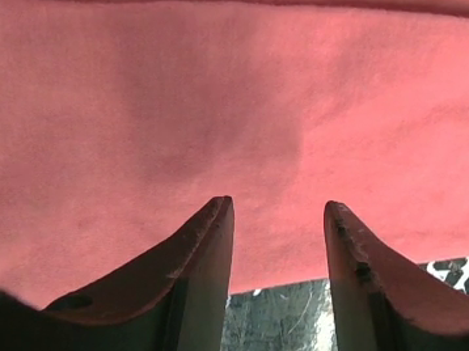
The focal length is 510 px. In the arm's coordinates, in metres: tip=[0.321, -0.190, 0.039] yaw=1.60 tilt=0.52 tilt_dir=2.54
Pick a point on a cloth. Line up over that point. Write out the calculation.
Cloth: pixel (435, 30)
Going straight down, the gripper lands at: (252, 169)
Gap right in the image ≈ 0.061 m
Gap up in the image ≈ 0.045 m
Image right, in the arm's axes = (cos(yaw), sin(yaw)) = (cos(1.60), sin(1.60)) = (-0.029, 1.000)
Image up, in the arm's axes = (-sin(yaw), cos(yaw)) = (-1.000, -0.029)
Move = gap right * image right + gap up * image up = 0.061 * (-0.029, 1.000) + 0.045 * (-1.000, -0.029) = (-0.047, 0.060) m
New position = tip + move = (0.321, -0.190) + (-0.047, 0.060) = (0.274, -0.130) m
Distance to move = sqrt((-0.047)^2 + 0.060^2) = 0.076 m
Lined up already (within 0.02 m)? 0.076 >= 0.02, so no
